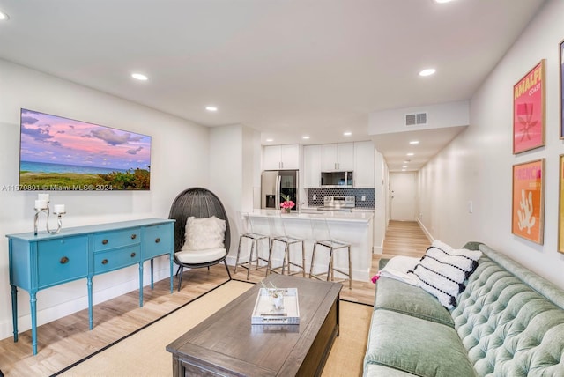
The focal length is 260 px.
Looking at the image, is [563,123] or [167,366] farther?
[167,366]

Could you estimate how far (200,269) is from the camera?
14.1 feet

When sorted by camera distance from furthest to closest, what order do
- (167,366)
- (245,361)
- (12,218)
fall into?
(12,218) > (167,366) > (245,361)

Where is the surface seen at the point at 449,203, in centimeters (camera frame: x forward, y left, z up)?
(427, -277, -24)

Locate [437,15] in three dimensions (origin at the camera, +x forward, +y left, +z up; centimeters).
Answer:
(166, -100, 111)

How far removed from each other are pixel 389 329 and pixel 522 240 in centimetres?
117

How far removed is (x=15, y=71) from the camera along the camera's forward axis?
2350 millimetres

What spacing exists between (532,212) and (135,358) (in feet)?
9.92

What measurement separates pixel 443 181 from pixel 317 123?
8.63ft

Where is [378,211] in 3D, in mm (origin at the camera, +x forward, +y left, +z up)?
(5578, -2077, -503)

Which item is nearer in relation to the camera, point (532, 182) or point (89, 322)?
point (532, 182)

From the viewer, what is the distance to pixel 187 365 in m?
1.40

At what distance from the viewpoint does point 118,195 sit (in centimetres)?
322

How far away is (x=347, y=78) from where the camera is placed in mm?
2617

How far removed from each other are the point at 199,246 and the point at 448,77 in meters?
3.60

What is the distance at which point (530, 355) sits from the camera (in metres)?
1.07

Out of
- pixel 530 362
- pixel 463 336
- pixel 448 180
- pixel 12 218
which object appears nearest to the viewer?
pixel 530 362

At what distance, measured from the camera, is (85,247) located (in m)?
2.44

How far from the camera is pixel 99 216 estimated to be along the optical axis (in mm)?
2992

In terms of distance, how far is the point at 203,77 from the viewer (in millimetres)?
2613

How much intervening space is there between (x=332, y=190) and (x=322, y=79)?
13.7ft

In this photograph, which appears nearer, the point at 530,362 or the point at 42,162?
the point at 530,362

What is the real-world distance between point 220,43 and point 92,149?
196 centimetres
